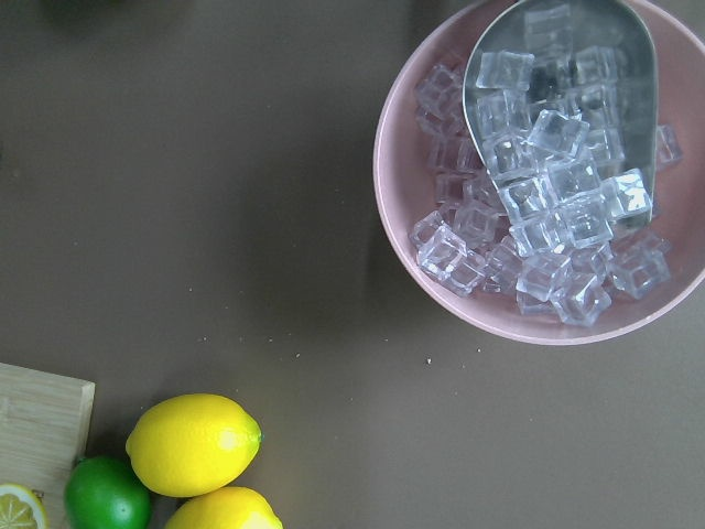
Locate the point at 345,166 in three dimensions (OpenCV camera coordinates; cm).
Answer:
(-0.7, -7.3, 38.7)

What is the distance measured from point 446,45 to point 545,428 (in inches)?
10.77

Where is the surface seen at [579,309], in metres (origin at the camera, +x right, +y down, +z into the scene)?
(0.130, 0.027, 0.292)

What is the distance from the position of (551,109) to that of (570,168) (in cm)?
3.6

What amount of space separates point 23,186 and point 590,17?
422mm

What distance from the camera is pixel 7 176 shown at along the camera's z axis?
41.0 cm

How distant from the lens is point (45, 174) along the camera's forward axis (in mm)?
407

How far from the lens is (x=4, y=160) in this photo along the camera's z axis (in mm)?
411

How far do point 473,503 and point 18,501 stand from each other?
344 mm

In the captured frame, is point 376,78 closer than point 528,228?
No

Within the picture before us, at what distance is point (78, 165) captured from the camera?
1.330 feet

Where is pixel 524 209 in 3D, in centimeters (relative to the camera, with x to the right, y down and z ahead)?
(9.9, -3.1, 29.4)

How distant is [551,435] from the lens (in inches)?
14.69

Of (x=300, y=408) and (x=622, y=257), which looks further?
(x=300, y=408)

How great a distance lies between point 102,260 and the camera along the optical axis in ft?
1.322

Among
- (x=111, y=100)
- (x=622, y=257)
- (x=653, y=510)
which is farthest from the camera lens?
(x=111, y=100)

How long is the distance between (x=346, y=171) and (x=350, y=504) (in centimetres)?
25.2

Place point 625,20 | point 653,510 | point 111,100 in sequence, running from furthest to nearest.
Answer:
point 111,100 > point 653,510 > point 625,20

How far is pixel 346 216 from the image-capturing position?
0.387m

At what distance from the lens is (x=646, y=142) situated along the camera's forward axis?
0.916ft

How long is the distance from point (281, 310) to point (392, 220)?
0.136 meters

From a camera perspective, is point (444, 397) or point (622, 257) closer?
point (622, 257)

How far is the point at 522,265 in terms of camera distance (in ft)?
0.995
